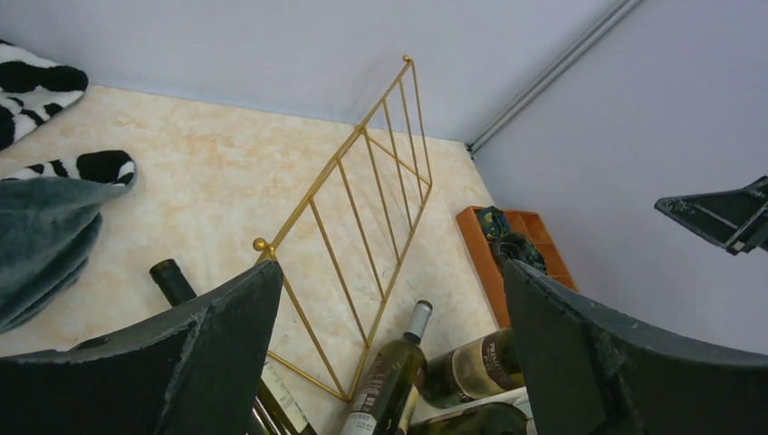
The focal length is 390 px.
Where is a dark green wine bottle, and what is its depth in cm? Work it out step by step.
Position in the image: (385, 398)
Edge pixels: (372, 364), (422, 381)
Span in the image = √((422 - 372)² + (381 - 364)²) = 53 px
Actual span ≈ 6.9 cm
Depth = focal length × actual span / span in the image = 390 × 6.9 / 53 = 50.8 cm
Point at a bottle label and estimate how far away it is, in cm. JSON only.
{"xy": [283, 399], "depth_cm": 41.2}
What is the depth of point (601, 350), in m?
0.080
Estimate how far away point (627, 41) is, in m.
0.826
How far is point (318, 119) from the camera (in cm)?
78.9
